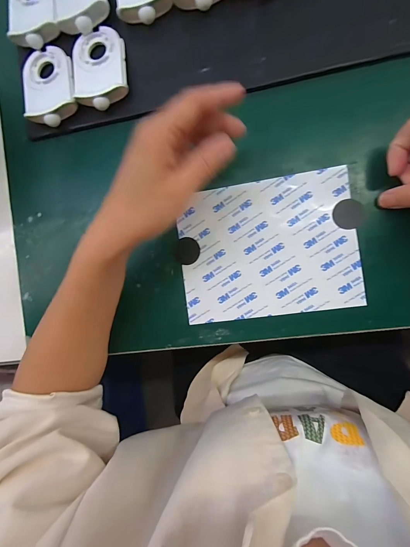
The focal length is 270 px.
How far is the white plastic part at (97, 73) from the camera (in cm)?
28.6
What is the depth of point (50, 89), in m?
0.28
